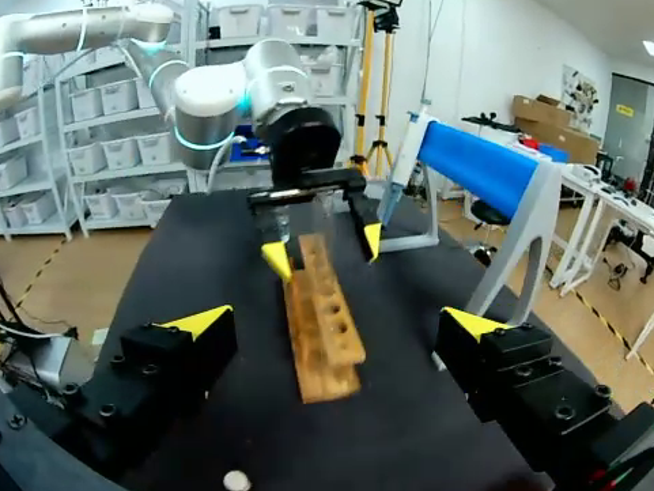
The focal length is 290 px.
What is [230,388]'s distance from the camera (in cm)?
30.9

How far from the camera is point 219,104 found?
0.335 m

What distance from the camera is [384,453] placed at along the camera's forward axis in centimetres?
24.3

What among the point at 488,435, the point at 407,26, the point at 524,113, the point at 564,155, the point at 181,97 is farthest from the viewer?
the point at 524,113

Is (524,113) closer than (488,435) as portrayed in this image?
No

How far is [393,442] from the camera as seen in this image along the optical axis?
25.4 centimetres

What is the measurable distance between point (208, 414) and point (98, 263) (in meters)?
2.059

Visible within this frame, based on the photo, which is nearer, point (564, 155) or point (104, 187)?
point (564, 155)

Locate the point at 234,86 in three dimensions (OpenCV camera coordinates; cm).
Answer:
(-13.3, -21.8, 34.3)

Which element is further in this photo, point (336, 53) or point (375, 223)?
point (336, 53)

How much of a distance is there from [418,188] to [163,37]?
8.626ft

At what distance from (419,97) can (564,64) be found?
8.945ft

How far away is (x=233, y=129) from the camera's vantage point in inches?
15.89

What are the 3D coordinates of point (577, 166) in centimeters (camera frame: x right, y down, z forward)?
(156.2, -43.4, 123.2)

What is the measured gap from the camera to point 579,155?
7.007ft

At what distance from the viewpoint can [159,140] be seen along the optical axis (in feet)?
5.369

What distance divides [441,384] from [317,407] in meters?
0.154

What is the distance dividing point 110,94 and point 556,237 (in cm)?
351.7

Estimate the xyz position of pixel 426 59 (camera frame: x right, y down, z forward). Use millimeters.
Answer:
(931, -1726, 2162)

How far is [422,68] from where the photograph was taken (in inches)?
86.50

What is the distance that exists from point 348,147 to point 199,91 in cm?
197.6

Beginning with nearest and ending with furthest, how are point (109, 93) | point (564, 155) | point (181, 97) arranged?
point (181, 97) < point (109, 93) < point (564, 155)

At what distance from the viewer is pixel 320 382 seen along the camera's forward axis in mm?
311
